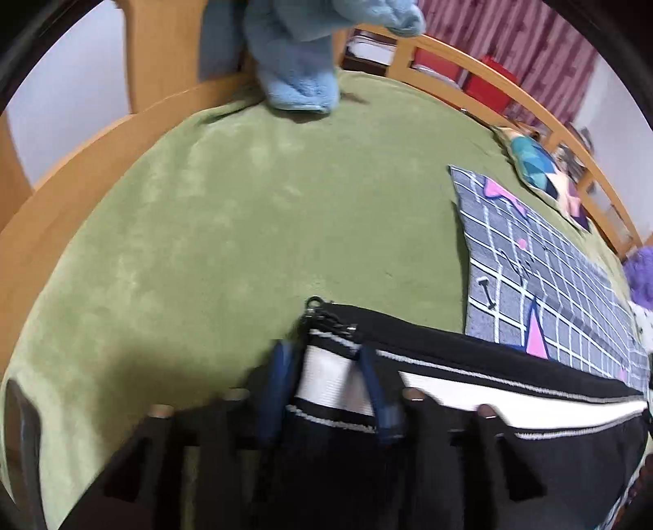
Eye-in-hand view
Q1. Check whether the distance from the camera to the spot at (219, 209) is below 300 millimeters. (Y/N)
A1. Y

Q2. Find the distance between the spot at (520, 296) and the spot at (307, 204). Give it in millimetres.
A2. 233 millimeters

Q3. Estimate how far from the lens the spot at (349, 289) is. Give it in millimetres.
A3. 173 millimeters

